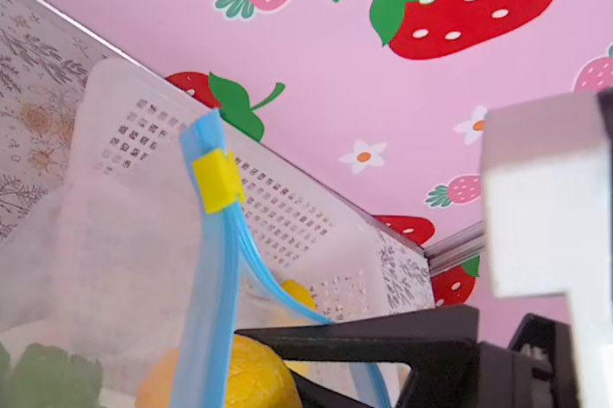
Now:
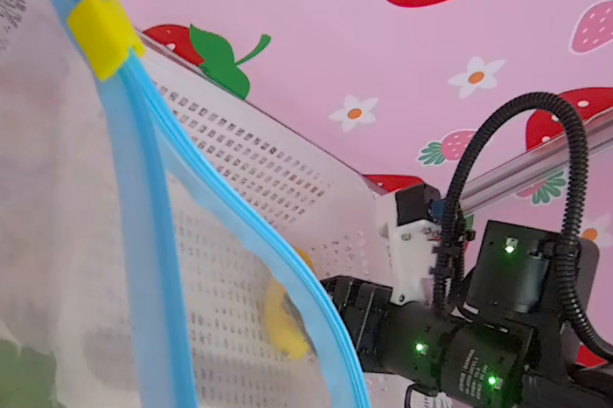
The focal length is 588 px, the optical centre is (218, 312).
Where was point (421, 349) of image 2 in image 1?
moved
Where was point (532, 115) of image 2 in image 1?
hidden
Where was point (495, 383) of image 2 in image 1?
moved
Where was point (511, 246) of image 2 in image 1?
moved
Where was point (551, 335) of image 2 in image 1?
moved
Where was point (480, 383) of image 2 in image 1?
moved
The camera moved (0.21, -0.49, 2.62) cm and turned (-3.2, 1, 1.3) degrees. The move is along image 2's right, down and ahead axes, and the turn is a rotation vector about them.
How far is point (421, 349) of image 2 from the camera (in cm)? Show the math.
In image 1: it moved, so can't triangulate
Depth ≈ 44.0 cm
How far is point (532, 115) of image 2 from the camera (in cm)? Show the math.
In image 1: hidden, so can't triangulate
Depth ≈ 79.5 cm
